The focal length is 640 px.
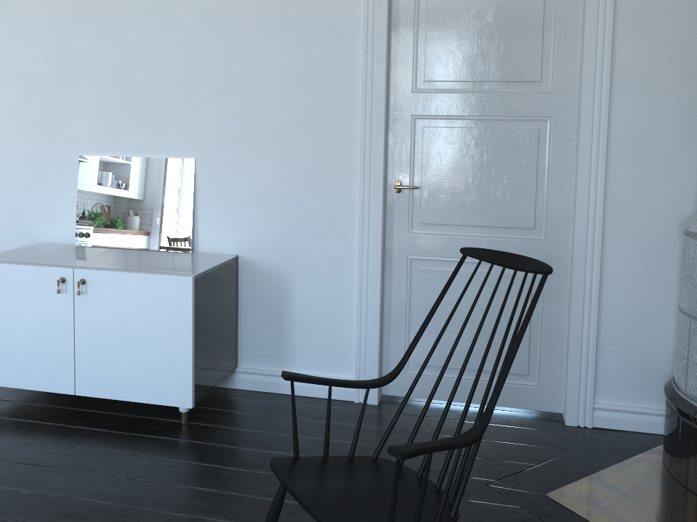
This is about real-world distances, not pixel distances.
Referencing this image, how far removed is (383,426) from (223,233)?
1283mm

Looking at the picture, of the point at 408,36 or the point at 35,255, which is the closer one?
the point at 408,36

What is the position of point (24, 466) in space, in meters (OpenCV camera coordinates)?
(-1.33, 0.83, 2.73)

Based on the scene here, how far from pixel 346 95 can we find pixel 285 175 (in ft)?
1.72

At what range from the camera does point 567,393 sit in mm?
3187

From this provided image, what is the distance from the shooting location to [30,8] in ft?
11.3

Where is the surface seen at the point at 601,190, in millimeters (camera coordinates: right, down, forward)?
(1182, -329, 2972)

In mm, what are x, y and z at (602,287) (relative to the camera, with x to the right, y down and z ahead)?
(1211, 122, 3082)

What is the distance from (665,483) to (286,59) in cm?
255

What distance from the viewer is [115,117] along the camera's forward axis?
11.3ft

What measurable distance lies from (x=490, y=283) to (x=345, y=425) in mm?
989

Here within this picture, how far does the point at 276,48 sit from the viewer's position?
126 inches

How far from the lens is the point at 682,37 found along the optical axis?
2801 millimetres

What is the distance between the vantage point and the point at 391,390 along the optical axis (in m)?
3.46

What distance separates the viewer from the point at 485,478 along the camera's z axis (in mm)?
2719

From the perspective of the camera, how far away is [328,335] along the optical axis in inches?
135

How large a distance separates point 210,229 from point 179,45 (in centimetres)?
100

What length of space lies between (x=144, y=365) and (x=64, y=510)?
2.39ft

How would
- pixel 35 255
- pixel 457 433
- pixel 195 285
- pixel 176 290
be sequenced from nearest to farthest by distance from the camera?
pixel 457 433 < pixel 176 290 < pixel 35 255 < pixel 195 285

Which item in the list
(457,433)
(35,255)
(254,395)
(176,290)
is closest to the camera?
(457,433)

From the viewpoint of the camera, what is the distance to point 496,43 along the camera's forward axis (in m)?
3.02

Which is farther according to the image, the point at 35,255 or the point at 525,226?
the point at 35,255

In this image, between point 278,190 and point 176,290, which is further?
point 278,190
